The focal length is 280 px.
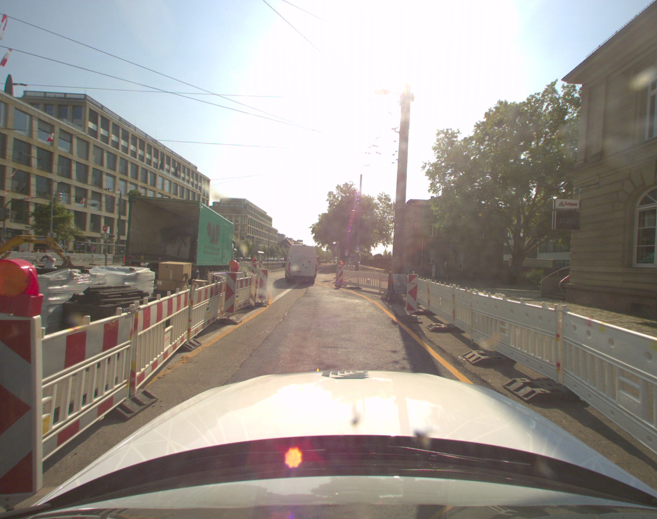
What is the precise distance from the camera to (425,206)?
38960 millimetres

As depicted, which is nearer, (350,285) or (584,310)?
(584,310)

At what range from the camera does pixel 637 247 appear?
32.0 feet

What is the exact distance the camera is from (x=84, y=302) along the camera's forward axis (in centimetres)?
467

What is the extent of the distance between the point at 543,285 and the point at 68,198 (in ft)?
195

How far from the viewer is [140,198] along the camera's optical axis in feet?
37.0

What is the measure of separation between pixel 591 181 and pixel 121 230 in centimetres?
6607

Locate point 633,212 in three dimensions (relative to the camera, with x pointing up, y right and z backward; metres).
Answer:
(1.70, 11.11, -9.84)

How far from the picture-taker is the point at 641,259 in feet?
31.9

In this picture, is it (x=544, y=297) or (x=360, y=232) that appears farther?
(x=360, y=232)

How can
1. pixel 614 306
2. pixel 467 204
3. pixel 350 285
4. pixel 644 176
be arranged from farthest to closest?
1. pixel 467 204
2. pixel 350 285
3. pixel 614 306
4. pixel 644 176

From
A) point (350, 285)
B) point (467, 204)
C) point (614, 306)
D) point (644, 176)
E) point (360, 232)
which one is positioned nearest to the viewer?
point (644, 176)

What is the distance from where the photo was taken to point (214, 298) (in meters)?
7.19

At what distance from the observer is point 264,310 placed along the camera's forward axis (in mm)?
9819

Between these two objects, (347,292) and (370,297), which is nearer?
(370,297)

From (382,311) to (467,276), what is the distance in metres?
35.1

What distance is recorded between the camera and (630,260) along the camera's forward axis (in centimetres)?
983

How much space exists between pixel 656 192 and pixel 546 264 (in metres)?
36.2

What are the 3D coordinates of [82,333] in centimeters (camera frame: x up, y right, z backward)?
(-50, -166, -199)

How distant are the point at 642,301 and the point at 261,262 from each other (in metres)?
22.8

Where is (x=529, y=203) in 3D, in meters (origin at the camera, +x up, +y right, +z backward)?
(7.38, 26.81, -36.54)

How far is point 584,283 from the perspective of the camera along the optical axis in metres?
11.5

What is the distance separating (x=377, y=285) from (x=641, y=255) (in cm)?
1048
